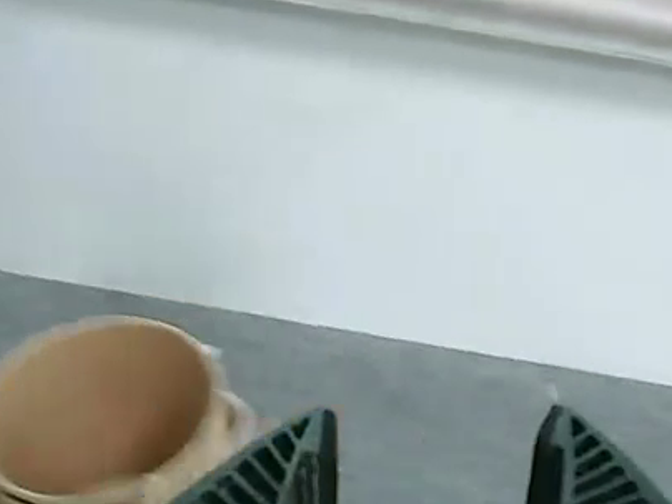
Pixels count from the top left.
> Can you estimate how far pixel (426, 310) is from pixel (649, 19)? (in inches)
10.2 inches or so.
> Pixel (17, 20) vs pixel (87, 306): is the first one nearer the camera? (Y/N)
Y.
> Tell me how far into the scene pixel (426, 310) sits, measured from the camera. (in inches)
Looks like 22.2 inches.
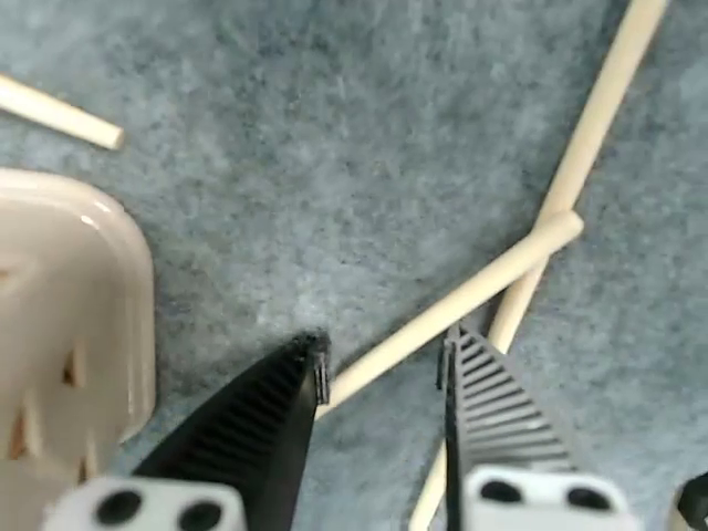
> Can you estimate how far pixel (626, 459) is from pixel (483, 431)? (in inches)
3.1 inches or so.
> Tell me how far into the scene pixel (243, 105) sits, measured from the camera. (in inches)
Looks like 3.6 inches.
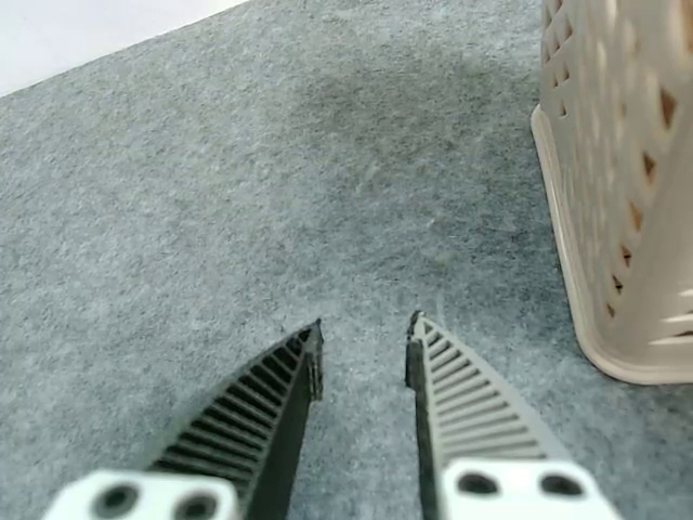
> Can you estimate how far pixel (109, 257) is from pixel (633, 315)? (in inches)
9.6 inches or so.
> Tell me how far into the scene pixel (75, 124) sits, measured from the camera. (in inches)
Looks like 13.8 inches.
